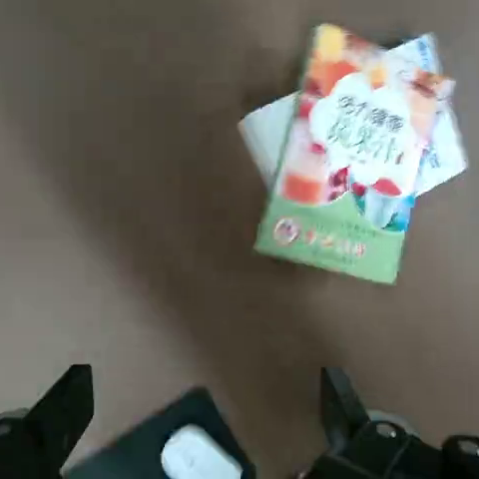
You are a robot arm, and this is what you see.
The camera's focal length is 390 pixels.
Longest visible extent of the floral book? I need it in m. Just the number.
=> 0.251
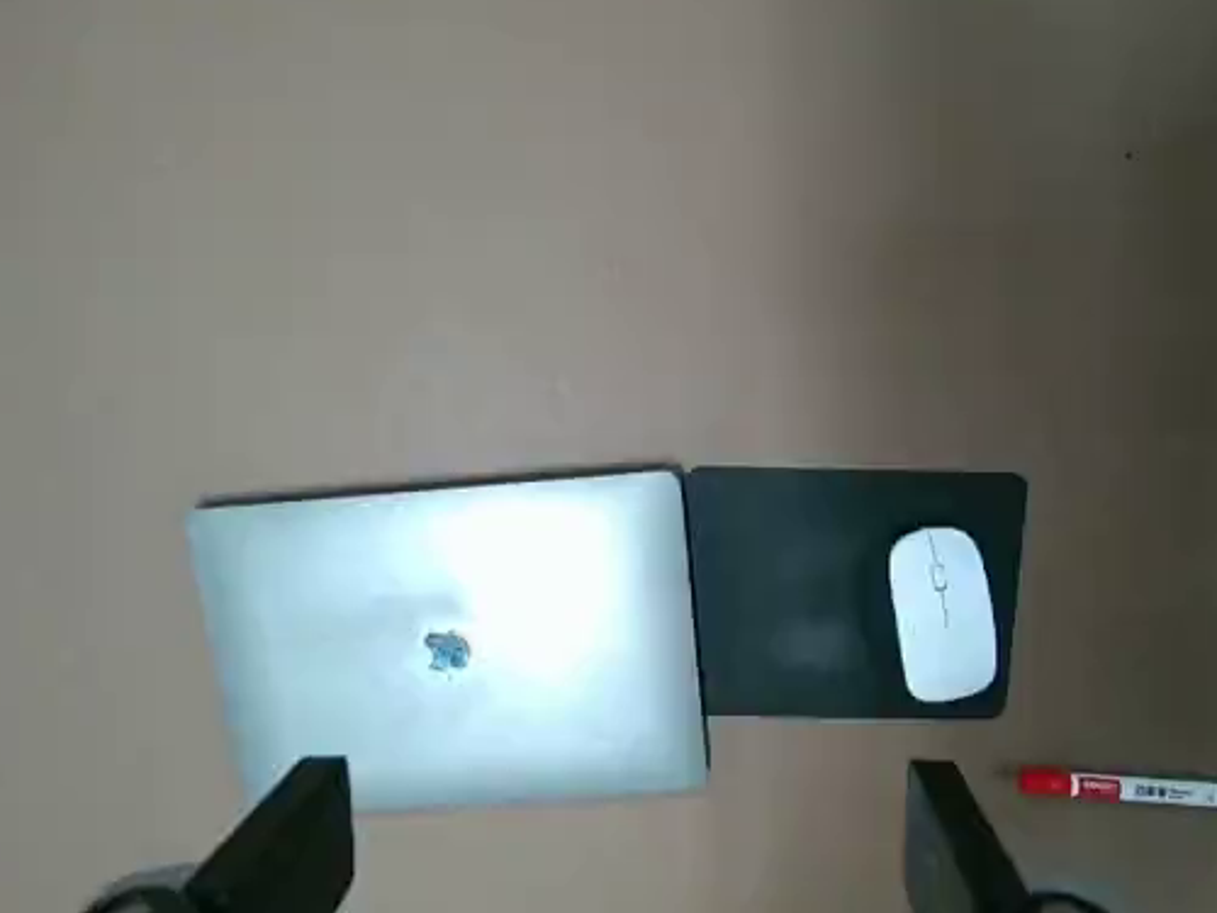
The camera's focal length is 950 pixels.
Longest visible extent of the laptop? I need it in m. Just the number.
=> 0.304
